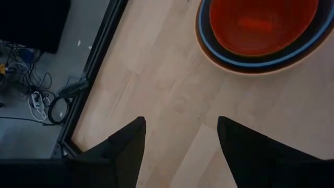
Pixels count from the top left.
Q1. how far sideways is the red bowl at (261, 26) from the tool tip
A1. 12.9 cm to the right

Q2. Forward gap along the gripper's axis between gripper tips and the red bowl at (261, 26)?
A2. Roughly 17.7 cm

Q3. What is the up/down distance the TCP must travel in the tool frame to align with the red bowl at (261, 26)?
A3. 6.7 cm up

